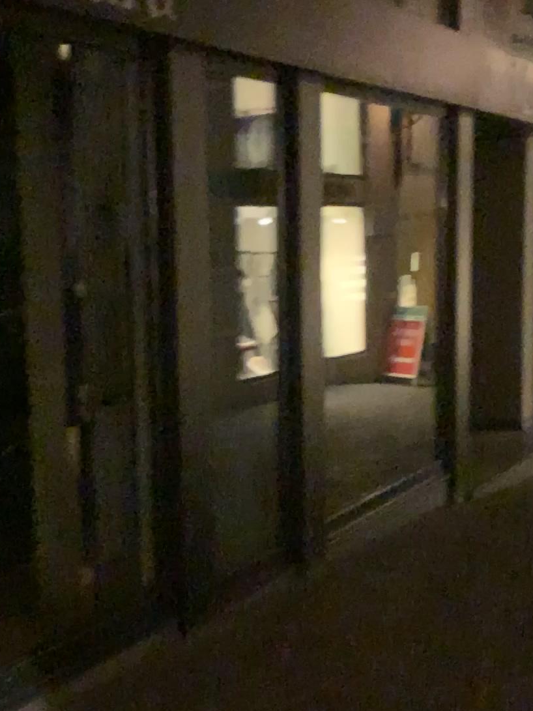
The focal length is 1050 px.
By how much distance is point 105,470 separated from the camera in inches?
181

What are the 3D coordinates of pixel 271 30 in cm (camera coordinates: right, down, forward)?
(2, -143, 458)

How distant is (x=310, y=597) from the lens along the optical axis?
4.96 m

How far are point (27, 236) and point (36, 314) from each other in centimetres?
35

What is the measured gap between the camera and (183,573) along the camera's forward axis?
450cm

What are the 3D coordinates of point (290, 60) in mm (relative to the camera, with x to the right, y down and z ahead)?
(111, -1346, 4751)

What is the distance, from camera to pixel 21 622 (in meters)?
4.62

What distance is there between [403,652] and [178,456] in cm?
123

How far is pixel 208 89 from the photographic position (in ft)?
14.5

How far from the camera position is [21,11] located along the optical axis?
3462 mm

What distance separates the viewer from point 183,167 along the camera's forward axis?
428cm

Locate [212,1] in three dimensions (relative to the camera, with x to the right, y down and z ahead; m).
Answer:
(-0.22, -1.46, 4.29)

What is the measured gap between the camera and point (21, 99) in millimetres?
4524

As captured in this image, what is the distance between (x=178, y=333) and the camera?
434 cm
